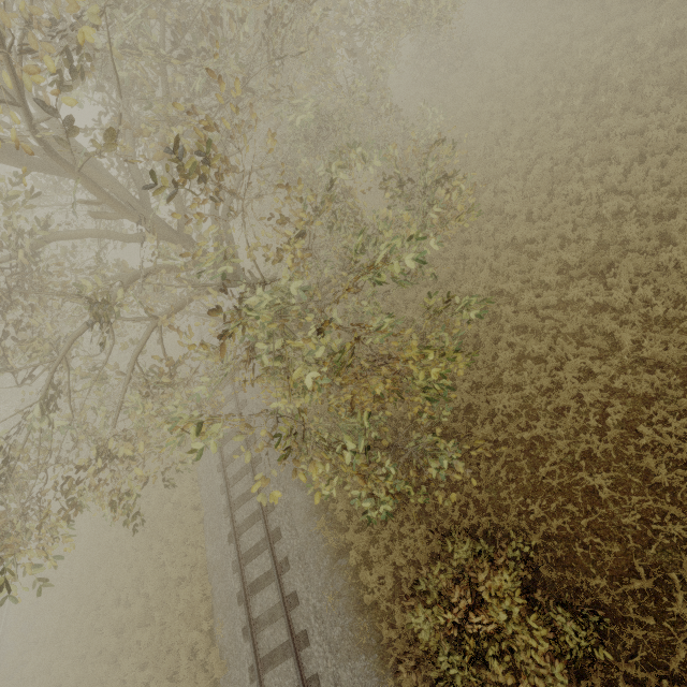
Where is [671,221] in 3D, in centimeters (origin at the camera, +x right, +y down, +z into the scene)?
(941, -350, 986)

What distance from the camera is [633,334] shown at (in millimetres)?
9438

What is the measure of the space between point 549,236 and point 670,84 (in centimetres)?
668

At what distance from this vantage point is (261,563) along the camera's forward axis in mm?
12227

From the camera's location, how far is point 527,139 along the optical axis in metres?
14.5

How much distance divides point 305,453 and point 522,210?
1144 centimetres

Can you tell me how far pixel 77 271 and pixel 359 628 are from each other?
485 inches

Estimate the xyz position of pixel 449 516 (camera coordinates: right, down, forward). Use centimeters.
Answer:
(308, 504, 999)

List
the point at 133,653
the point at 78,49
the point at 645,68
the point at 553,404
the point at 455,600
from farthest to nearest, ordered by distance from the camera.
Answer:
the point at 133,653 → the point at 645,68 → the point at 553,404 → the point at 455,600 → the point at 78,49

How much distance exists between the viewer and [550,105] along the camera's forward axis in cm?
1453

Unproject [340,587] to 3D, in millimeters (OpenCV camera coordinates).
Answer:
(-82, 7504, 10555)

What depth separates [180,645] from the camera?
12828mm

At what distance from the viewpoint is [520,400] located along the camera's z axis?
1007 cm

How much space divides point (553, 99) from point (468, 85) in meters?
5.76

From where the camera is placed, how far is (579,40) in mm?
15172

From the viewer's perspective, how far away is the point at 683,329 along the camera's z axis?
901 centimetres

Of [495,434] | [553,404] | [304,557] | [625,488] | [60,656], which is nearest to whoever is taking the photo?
[625,488]

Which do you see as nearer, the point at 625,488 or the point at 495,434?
the point at 625,488

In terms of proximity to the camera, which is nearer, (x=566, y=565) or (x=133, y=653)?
(x=566, y=565)

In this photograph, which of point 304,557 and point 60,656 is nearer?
point 304,557

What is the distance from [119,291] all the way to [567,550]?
38.5 ft

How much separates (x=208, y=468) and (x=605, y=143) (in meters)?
20.5

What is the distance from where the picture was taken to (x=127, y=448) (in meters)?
7.22
